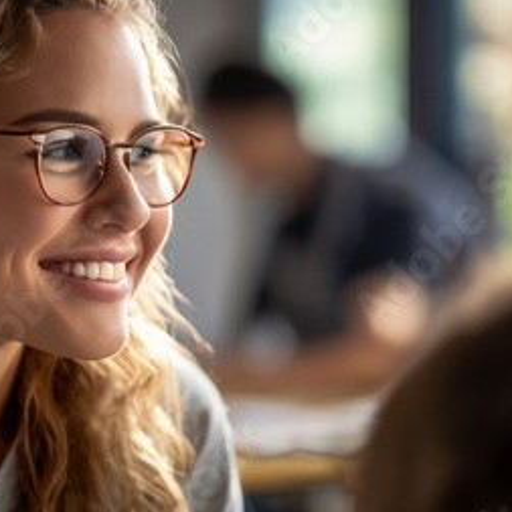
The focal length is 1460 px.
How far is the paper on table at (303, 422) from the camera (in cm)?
284.6
